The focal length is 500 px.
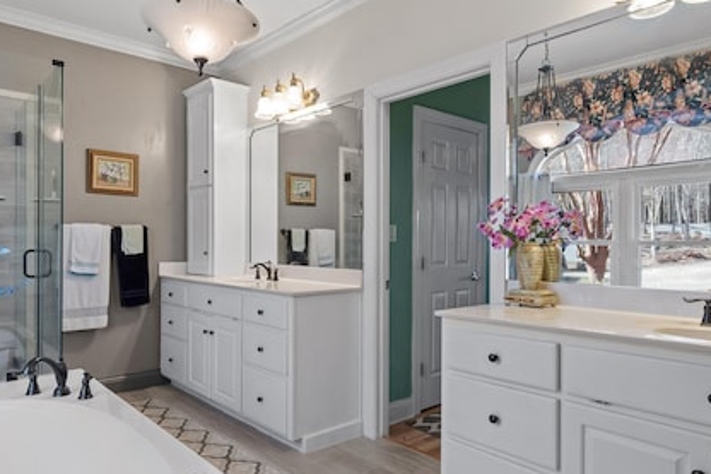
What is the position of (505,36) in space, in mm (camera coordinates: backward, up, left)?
(-2279, 896, -666)

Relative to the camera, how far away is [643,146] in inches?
74.8

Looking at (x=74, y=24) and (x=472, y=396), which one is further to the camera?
(x=74, y=24)

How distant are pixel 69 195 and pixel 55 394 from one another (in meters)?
2.06

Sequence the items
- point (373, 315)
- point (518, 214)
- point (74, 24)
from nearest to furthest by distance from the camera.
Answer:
point (518, 214)
point (373, 315)
point (74, 24)

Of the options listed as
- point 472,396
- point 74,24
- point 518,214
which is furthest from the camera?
point 74,24

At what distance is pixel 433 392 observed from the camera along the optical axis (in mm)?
3421

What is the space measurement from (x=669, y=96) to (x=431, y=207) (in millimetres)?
1689

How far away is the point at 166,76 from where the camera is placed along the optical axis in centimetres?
394

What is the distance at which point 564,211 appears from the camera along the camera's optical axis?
2.11m

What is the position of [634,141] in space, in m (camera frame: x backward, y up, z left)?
(-1.92, 0.36, -1.04)

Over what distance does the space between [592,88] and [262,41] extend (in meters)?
2.45

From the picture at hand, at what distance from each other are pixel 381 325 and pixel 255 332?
0.73m

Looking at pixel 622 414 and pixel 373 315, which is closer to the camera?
pixel 622 414

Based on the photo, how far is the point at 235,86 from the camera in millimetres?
3769

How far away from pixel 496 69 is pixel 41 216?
90.0 inches

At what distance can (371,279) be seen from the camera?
114 inches

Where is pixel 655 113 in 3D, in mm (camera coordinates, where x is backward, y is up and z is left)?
(-1851, 442, -1077)

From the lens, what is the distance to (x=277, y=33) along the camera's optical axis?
3516 mm

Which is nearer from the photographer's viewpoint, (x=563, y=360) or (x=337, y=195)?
(x=563, y=360)

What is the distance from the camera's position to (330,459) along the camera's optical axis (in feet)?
8.52

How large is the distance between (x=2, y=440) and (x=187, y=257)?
2310 mm

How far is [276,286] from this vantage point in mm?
2965
